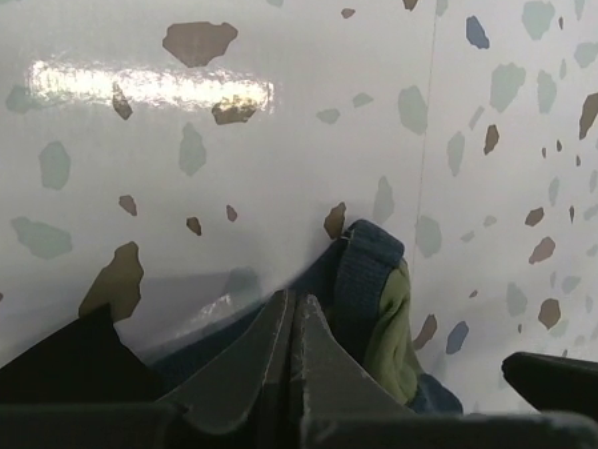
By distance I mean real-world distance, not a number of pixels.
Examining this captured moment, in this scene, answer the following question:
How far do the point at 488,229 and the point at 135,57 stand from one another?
158mm

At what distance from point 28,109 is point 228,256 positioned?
6.6cm

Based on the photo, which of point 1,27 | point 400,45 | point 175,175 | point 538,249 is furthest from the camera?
point 538,249

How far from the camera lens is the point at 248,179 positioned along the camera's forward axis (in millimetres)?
156

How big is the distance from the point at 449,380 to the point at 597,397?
74mm

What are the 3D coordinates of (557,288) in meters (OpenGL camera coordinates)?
(0.133, -0.033, -0.261)

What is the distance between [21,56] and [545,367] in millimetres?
178

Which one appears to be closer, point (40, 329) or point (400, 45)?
point (40, 329)

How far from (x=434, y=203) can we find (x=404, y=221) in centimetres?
1.7

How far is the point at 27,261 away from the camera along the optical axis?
13.0cm

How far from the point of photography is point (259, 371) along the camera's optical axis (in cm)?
8.9

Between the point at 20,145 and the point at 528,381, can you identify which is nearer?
the point at 20,145

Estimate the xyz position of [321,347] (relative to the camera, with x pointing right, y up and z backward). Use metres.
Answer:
(0.004, -0.024, -0.100)

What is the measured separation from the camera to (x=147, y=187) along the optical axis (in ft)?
0.463

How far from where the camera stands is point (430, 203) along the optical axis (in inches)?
7.84

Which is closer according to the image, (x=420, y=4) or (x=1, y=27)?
(x=1, y=27)

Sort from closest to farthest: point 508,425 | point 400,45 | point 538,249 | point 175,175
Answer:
1. point 508,425
2. point 175,175
3. point 400,45
4. point 538,249

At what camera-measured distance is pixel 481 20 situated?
0.193m

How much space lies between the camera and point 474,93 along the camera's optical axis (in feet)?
0.656

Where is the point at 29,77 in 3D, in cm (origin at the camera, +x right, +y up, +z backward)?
(-6.2, 3.4, -12.2)

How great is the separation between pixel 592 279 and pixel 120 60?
0.865ft

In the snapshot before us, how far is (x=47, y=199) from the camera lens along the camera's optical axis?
0.129 metres

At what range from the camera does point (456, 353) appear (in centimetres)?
22.7
